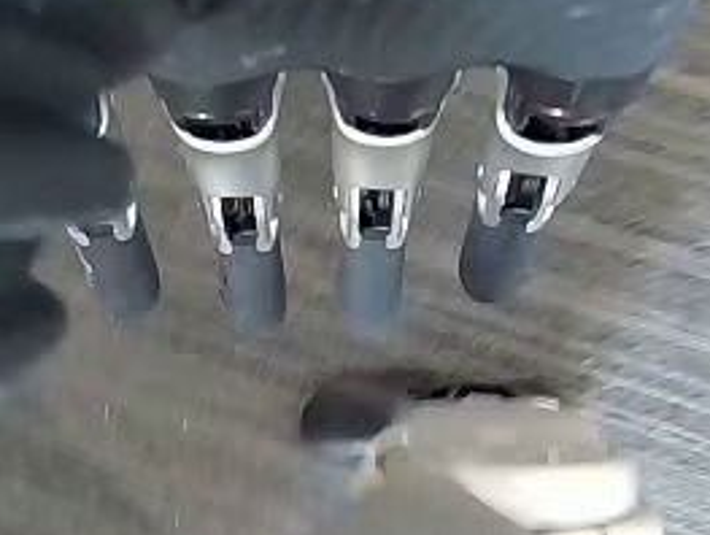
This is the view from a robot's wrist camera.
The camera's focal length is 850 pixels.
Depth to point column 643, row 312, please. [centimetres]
62
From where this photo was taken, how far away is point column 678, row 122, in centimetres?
62
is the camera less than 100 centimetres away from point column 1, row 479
yep
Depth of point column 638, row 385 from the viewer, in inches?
25
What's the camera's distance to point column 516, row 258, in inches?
8
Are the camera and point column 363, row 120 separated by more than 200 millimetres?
nope
